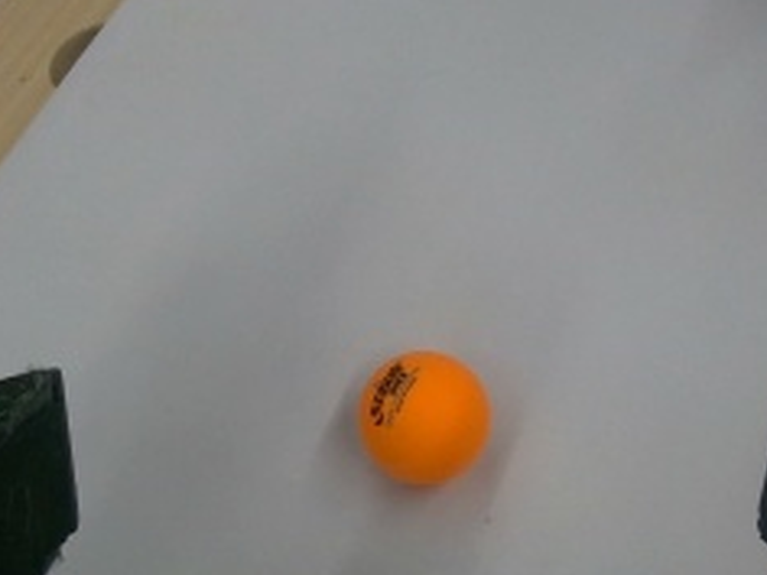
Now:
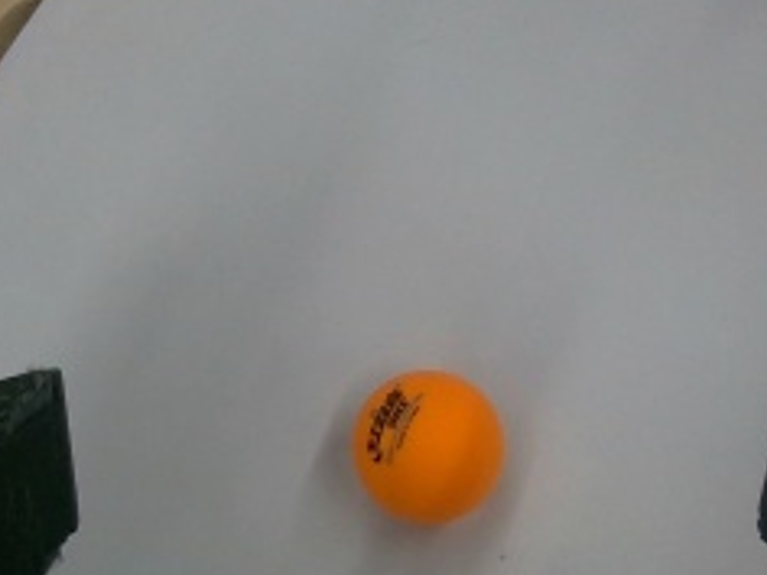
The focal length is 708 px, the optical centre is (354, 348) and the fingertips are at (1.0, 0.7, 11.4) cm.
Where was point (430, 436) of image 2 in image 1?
[425, 406]
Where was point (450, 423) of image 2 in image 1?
[443, 396]
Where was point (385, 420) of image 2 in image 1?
[386, 389]
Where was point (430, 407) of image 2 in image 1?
[426, 380]
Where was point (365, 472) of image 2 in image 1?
[368, 433]
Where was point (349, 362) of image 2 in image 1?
[358, 348]
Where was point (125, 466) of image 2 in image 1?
[149, 438]
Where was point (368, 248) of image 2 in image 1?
[380, 249]
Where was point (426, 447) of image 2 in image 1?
[421, 415]
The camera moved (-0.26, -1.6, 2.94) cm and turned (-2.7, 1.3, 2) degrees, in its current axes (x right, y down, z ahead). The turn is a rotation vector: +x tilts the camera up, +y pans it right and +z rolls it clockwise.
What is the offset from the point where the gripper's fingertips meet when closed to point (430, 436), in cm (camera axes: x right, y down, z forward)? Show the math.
Match in image 1: (425, 406)
Lens distortion: small
Corrected for the turn = (425, 406) rotated by (2.7, -1.3, -2) degrees = (410, 370)
Parallax in y = 370 - 436 = -66 px
Pixels from centre = 370 - 348 = 22 px
Depth = (focal length × move down - pixels from centre × move ahead) / parallax = (708 × (-1.6) - 22 × 2.94) / (-66) = (-1132.8 - 64.68) / (-66) = -1197.48 / (-66) = 18.1 cm
Right of the camera = (x - centre x) × depth / focal length = (430 - 354) × 18.1 / 708 = 1.9 cm
Down from the camera = (y - centre y) × depth / focal length = (436 - 348) × 18.1 / 708 = 2.2 cm
Offset = (right, down, depth) - fingertips = (1.9, 2.2, 18.1) - (1.0, 0.7, 11.4) = (0.9, 1.5, 6.7) cm
Between the fingers? no
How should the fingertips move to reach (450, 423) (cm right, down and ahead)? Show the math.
Match in image 1: (443, 396)
Lens distortion: small
Corrected for the turn = (443, 396) rotated by (2.7, -1.3, -2) degrees = (428, 360)
Parallax in y = 360 - 423 = -63 px
Pixels from centre = 360 - 348 = 12 px
Depth = (focal length × move down - pixels from centre × move ahead) / parallax = (708 × (-1.6) - 12 × 2.94) / (-63) = (-1132.8 - 35.28) / (-63) = -1168.08 / (-63) = 18.5 cm
Right of the camera = (x - centre x) × depth / focal length = (450 - 354) × 18.5 / 708 = 2.5 cm
Down from the camera = (y - centre y) × depth / focal length = (423 - 348) × 18.5 / 708 = 2.0 cm
Offset = (right, down, depth) - fingertips = (2.5, 2.0, 18.5) - (1.0, 0.7, 11.4) = (1.5, 1.3, 7.1) cm
Between the fingers? no
